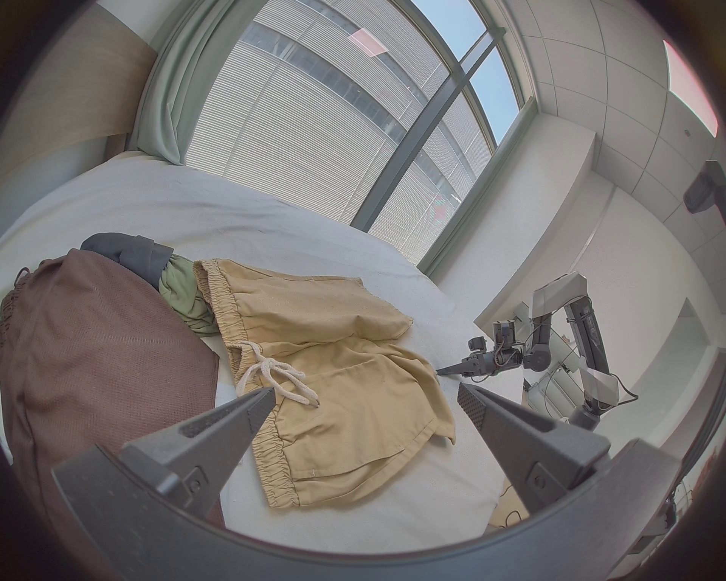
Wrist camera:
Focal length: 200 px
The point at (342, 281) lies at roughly 0.54 m from the camera.
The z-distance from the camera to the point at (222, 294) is 0.21 m.
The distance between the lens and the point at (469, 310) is 1.95 m.
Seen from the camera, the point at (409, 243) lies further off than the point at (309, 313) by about 1.61 m.
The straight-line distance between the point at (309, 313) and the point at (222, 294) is 0.13 m.
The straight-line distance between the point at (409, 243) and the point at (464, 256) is 0.68 m.
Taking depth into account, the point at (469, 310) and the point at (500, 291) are 0.39 m apart.
